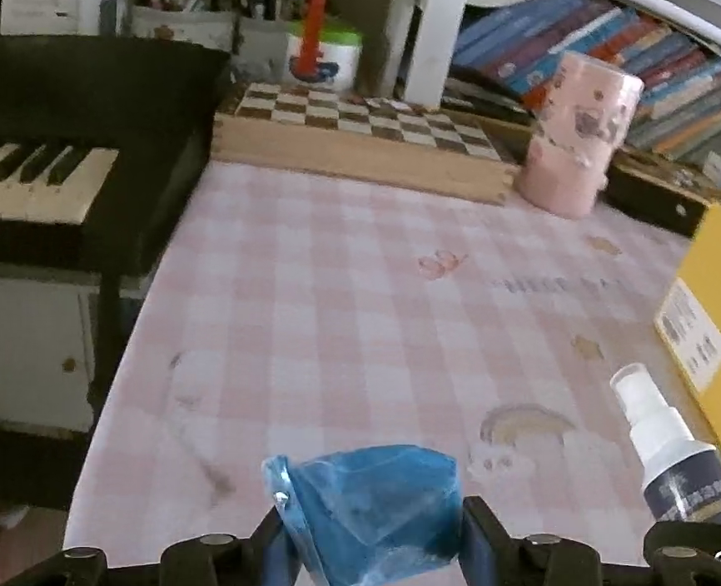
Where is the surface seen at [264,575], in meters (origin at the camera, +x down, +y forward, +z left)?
(0.046, 0.095, 0.016)

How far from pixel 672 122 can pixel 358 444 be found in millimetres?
730

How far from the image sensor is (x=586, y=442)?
0.33 meters

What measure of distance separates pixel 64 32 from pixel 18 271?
361 mm

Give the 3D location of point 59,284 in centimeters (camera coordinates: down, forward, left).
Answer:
(-2.2, 85.1, 44.7)

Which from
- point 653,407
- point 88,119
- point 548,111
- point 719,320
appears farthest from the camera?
point 548,111

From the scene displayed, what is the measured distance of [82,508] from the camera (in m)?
0.23

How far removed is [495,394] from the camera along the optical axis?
1.154ft

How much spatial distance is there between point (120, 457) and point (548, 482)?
212 mm

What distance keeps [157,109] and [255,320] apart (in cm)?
27.7

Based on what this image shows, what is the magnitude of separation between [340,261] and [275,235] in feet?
0.17

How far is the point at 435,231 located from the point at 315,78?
312 mm

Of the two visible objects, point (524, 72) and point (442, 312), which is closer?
point (442, 312)

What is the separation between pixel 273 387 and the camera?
0.32 metres

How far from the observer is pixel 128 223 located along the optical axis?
0.42 meters

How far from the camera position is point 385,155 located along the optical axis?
1.837 feet

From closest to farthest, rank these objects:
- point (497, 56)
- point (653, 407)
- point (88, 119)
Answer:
point (653, 407) < point (88, 119) < point (497, 56)

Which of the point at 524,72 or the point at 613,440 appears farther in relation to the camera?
the point at 524,72

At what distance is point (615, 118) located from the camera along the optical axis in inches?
22.06

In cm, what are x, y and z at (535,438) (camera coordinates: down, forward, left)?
(7.9, 32.6, -9.6)

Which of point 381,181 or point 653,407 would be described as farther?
point 381,181

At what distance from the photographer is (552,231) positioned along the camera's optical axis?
0.57m

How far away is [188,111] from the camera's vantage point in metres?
0.54
